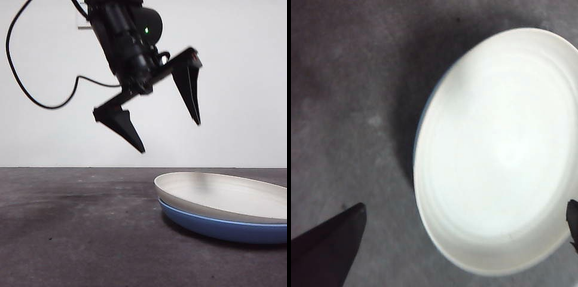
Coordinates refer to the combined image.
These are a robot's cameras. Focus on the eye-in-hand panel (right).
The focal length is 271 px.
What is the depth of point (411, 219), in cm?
22.7
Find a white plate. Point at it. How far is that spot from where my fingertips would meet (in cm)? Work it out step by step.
Where the fingertips would meet: at (469, 209), depth ≈ 12.3 cm
White plate: at (511, 150), depth ≈ 24.8 cm
Ahead = object depth − fingertip depth = 24.8 − 12.3 = 12.5 cm
Right of the fingertips ≈ 4.0 cm
Down from the fingertips ≈ -2.4 cm
Total distance = √(ahead² + right² + down²) = √(12.5² + 4.0² + (-2.4)²) = 13.3 cm
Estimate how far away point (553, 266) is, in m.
0.315
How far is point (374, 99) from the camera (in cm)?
19.7
